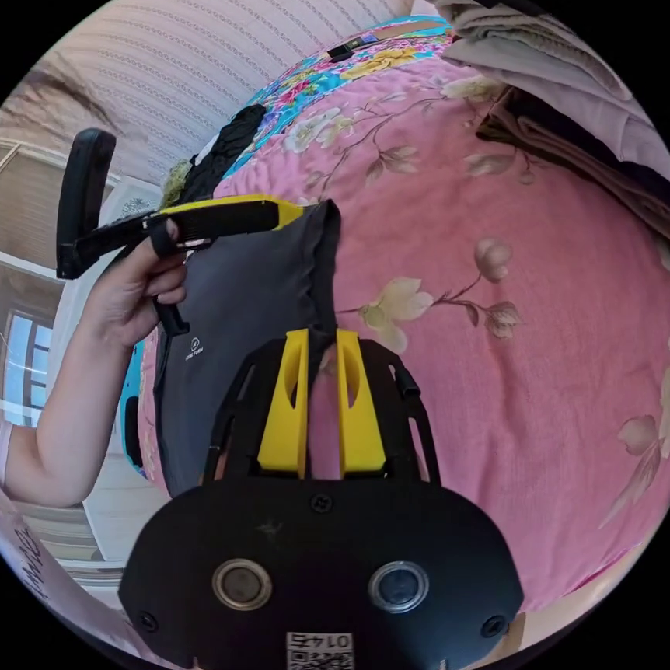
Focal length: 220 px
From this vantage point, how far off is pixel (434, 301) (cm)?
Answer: I'd say 14.1 centimetres.
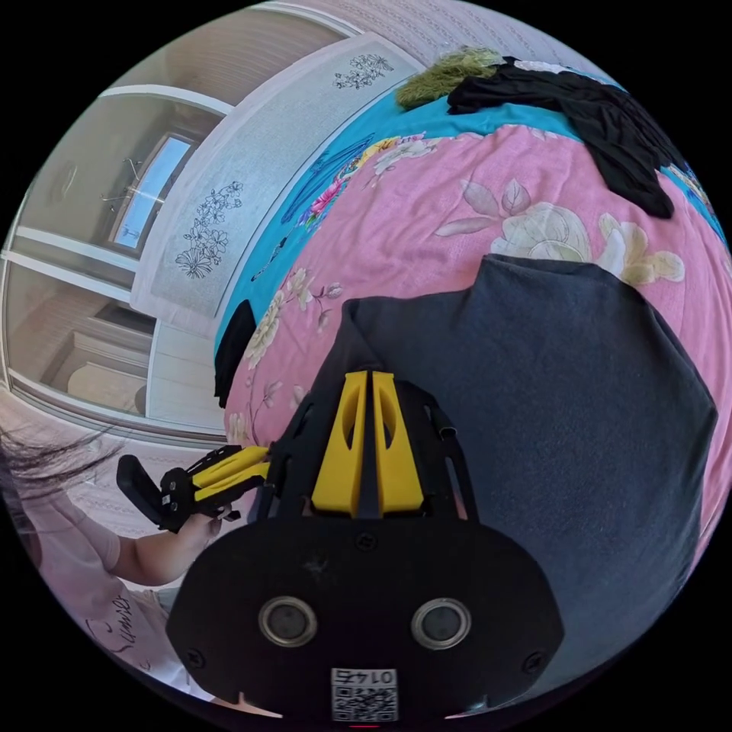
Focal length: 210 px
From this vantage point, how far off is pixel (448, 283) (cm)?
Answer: I'd say 15.6 centimetres.
